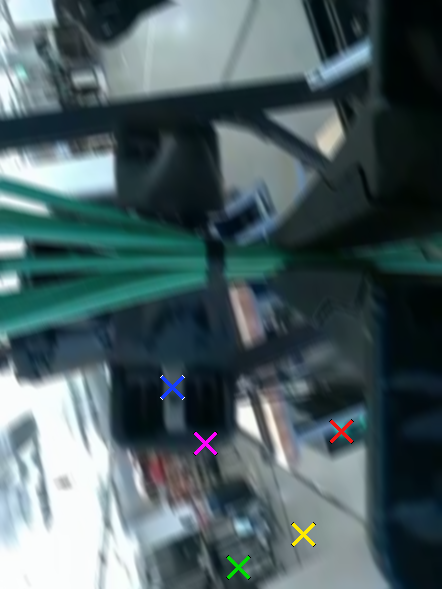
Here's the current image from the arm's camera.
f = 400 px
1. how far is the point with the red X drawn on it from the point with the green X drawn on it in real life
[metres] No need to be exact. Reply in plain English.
The distance is about 4.2m.
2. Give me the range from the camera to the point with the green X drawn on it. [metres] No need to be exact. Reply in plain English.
5.0m or so.
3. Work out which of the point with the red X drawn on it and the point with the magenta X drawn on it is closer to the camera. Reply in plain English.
I'd say the point with the magenta X drawn on it.
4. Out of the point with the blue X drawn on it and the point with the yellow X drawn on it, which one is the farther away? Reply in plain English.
The point with the yellow X drawn on it is farther.
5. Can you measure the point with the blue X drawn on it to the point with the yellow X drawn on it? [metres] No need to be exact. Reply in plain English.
About 4.9m apart.
